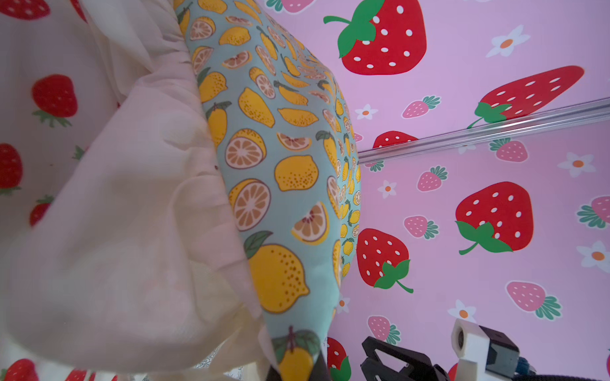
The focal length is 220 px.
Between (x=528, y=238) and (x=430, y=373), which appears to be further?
(x=528, y=238)

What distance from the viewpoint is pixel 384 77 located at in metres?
0.524

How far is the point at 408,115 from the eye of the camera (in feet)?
2.073

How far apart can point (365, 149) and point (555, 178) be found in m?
0.486

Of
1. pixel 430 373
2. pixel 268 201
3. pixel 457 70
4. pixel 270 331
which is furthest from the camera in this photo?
pixel 457 70

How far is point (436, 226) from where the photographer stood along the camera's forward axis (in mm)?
660

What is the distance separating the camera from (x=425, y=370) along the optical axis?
0.867 ft

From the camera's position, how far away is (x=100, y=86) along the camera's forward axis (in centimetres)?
12.9

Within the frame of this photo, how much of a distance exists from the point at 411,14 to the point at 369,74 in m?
0.132

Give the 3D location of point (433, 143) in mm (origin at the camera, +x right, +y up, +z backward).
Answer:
(405, 137, -711)

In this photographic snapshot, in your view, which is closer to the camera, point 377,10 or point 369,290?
point 377,10

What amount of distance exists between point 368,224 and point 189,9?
2.317 ft

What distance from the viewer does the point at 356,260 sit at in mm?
745

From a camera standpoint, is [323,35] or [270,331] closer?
[270,331]

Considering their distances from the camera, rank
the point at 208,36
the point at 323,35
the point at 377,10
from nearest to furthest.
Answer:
1. the point at 208,36
2. the point at 377,10
3. the point at 323,35

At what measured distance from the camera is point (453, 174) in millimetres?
679

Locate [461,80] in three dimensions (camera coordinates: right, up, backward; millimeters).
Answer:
(353, 233, -515)

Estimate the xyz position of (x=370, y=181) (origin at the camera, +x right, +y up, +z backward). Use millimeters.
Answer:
(232, 28, -798)

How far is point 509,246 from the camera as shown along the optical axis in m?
0.570

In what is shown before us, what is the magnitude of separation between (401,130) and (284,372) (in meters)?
0.734

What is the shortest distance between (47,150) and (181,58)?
83 mm

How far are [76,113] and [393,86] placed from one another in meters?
0.576

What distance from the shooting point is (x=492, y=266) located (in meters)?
0.575
